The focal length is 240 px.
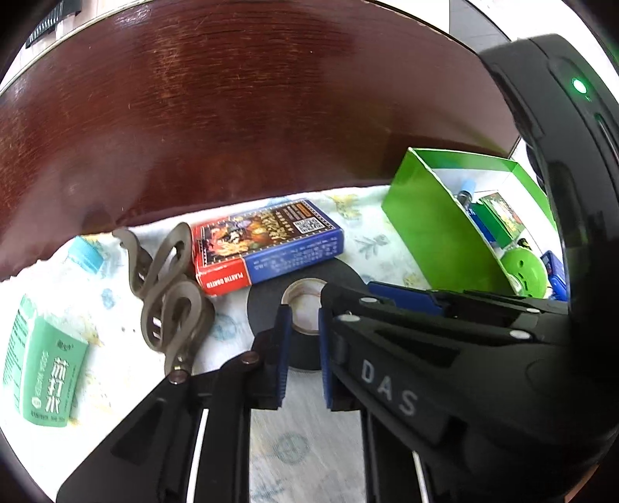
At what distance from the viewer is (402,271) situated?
0.18 meters

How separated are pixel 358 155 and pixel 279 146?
68 millimetres

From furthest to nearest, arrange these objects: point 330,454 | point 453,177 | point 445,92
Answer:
point 453,177 → point 445,92 → point 330,454

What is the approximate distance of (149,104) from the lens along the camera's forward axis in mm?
88

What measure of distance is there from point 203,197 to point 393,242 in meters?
0.16

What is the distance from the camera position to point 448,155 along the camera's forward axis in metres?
0.19

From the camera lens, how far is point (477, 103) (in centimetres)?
15.8

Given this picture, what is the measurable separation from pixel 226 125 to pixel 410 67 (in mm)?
134

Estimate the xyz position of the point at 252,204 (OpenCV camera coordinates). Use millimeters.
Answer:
(-45, -38, 178)

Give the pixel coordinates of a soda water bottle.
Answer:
(42,360)

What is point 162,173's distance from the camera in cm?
12.8

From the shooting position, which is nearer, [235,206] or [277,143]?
[277,143]

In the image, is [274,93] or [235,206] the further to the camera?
[235,206]

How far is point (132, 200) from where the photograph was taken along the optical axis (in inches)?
5.15

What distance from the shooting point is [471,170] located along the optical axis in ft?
0.74

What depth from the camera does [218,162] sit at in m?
0.14

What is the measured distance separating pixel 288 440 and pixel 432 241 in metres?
0.17

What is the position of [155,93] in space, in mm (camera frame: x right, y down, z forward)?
(-84, -86, 85)
